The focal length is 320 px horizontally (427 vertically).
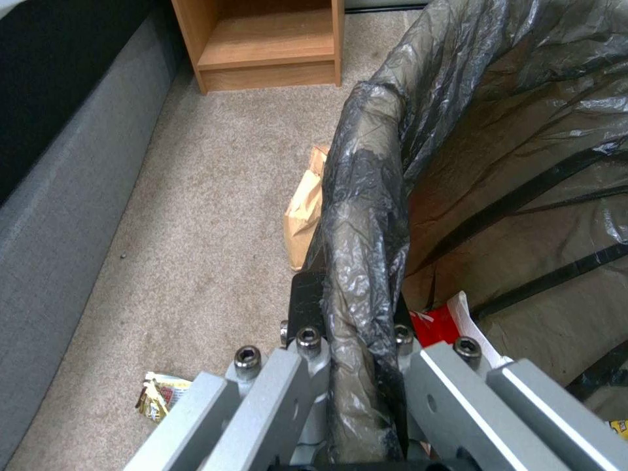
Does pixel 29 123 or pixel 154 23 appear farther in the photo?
pixel 154 23

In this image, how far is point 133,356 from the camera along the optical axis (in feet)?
1.71

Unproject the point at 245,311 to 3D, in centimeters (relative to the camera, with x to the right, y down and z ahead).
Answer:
(-11.6, 9.2, 54.0)

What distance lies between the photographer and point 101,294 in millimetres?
585

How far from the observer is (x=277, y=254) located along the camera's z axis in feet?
1.93

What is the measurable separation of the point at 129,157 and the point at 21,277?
29.7 cm

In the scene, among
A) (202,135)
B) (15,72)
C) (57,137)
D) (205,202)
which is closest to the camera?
(15,72)

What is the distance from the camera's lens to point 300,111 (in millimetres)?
782

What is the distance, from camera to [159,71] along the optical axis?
82.8cm

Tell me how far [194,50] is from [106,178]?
341mm

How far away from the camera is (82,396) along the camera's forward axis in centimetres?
49.8

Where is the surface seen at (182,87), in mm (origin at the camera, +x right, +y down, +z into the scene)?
(-364, -315, 881)

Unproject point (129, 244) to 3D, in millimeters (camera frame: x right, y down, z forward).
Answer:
(-370, 8, 635)

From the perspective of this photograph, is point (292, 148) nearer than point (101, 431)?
No

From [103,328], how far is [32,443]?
0.480ft

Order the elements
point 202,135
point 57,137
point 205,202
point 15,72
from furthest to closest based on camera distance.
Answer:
point 202,135
point 205,202
point 57,137
point 15,72

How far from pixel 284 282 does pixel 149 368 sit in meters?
0.24

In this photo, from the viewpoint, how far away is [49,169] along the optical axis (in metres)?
0.50

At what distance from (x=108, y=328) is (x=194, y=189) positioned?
10.25 inches

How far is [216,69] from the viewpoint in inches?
32.62

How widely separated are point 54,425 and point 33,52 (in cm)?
42.0

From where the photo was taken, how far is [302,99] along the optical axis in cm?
80.7

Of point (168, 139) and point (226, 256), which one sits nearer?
point (226, 256)
